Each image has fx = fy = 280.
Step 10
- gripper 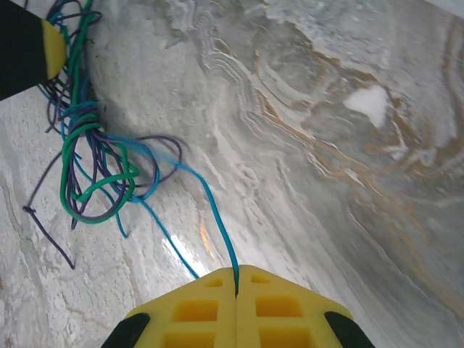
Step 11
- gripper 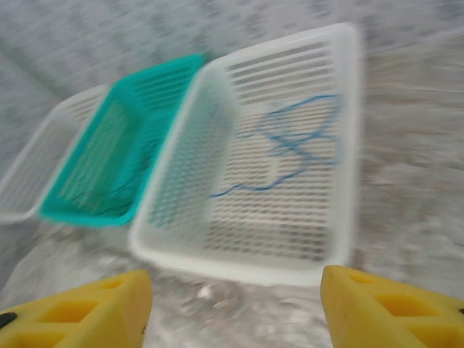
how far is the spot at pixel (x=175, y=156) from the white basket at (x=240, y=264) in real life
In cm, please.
21.5 centimeters.
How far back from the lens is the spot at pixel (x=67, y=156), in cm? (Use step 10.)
18.0 centimeters.
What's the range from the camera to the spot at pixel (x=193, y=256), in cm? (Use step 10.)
16.3 centimeters.
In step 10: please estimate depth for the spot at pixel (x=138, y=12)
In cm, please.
20.6 centimeters.
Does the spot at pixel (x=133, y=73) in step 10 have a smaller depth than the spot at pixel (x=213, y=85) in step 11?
Yes.
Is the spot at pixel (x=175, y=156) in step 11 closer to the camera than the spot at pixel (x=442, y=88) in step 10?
No.
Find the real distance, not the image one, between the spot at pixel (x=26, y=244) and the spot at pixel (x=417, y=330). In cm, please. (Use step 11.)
81.0 centimeters.
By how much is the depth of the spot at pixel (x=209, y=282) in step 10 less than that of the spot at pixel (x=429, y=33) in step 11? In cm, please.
36.2 centimeters.
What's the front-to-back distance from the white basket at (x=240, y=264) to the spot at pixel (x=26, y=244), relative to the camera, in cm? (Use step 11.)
39.2 centimeters.
